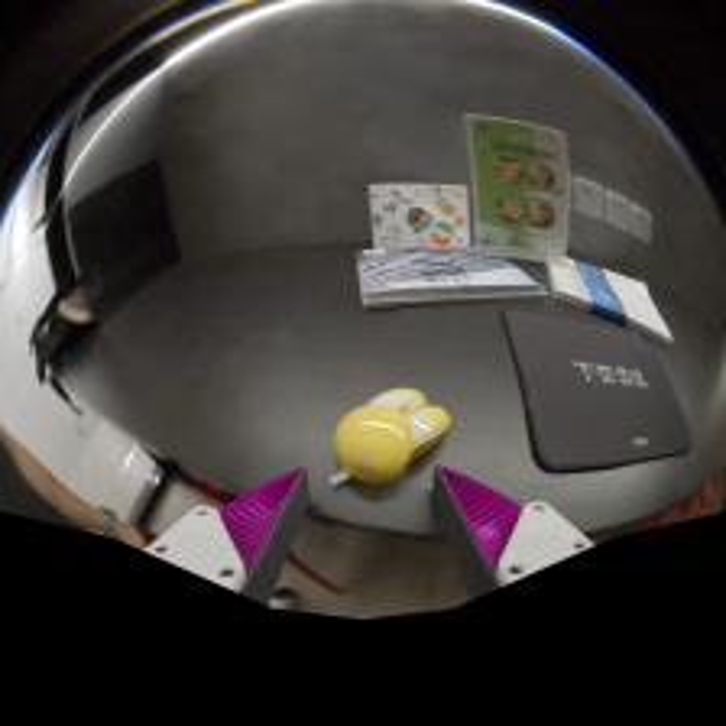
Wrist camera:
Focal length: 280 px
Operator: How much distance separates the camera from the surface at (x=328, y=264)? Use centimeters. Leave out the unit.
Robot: 54.1
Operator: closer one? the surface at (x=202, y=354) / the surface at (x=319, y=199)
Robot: surface at (x=202, y=354)
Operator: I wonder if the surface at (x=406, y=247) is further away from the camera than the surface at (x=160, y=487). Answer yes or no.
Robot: No.
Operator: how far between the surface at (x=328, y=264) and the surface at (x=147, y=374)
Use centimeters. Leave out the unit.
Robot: 39.2
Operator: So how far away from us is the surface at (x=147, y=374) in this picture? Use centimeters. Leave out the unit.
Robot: 31.9
